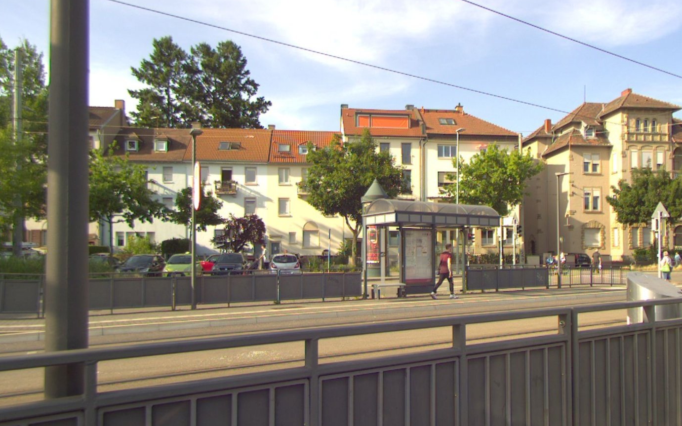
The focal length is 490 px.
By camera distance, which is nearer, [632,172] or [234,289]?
[234,289]

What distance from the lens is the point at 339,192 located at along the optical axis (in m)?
37.5

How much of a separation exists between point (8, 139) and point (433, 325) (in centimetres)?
2183

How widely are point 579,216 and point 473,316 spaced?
45159 mm

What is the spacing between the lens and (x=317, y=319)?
10897mm

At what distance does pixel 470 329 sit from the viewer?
9.31m

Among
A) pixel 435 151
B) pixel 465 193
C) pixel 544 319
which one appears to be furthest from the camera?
pixel 435 151

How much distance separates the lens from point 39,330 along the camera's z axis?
889 cm

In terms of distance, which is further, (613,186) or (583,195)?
(583,195)

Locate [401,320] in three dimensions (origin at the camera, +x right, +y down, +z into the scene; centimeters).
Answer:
(134, 227, 1051)

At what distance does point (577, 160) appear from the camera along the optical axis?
50871 mm

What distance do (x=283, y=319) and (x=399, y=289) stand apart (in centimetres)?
599

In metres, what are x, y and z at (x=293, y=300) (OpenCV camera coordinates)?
(-1.33, 2.37, 13.69)

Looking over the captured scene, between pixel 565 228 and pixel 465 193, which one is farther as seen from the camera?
pixel 565 228

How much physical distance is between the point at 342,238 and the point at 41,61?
4706 cm

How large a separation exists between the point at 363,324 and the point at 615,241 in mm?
48005

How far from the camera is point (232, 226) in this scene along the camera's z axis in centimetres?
4282

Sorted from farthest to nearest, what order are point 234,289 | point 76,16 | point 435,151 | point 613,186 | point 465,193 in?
point 435,151 → point 613,186 → point 465,193 → point 234,289 → point 76,16

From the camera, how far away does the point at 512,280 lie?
61.0ft

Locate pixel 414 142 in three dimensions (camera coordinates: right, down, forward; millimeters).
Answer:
(7542, -6906, 49760)

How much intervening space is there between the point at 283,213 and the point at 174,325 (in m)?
38.8

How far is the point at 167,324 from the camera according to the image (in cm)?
986

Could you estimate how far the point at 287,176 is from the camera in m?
48.8
